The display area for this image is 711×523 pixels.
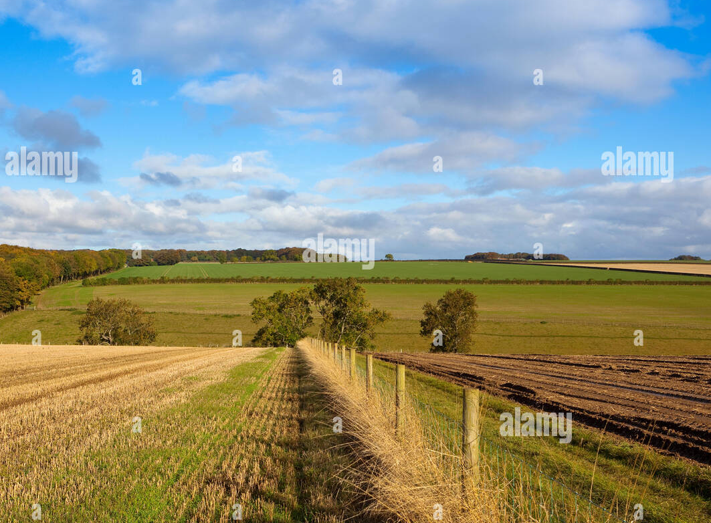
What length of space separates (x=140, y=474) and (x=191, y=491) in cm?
126

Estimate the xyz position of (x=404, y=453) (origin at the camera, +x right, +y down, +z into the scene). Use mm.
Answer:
(678, 2699, 6229)

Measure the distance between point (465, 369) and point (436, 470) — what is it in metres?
21.7

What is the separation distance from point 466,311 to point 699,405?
159 ft

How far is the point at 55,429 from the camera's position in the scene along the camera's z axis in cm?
985

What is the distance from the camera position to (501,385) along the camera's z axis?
19.1 meters

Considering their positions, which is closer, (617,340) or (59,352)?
(59,352)

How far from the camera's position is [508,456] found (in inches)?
344

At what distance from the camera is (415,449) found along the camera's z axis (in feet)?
19.9

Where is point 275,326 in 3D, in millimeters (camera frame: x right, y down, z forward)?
(-13056, 10707, 72421)

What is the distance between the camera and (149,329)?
7088 cm

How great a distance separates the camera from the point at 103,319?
68.4 metres

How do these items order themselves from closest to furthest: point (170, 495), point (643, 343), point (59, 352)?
point (170, 495) → point (59, 352) → point (643, 343)

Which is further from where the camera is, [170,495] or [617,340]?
[617,340]

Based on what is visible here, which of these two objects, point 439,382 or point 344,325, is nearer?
point 439,382

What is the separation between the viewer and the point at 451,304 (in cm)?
6314

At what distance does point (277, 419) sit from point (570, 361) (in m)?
26.7

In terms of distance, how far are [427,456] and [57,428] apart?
8.87 meters

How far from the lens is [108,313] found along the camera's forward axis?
6874 cm

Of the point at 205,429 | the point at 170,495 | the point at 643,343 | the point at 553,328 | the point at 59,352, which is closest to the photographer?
the point at 170,495

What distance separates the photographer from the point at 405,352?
4944cm

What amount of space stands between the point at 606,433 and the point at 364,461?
746 centimetres

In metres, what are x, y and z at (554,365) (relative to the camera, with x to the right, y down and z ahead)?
(12.80, 6.76, 29.34)
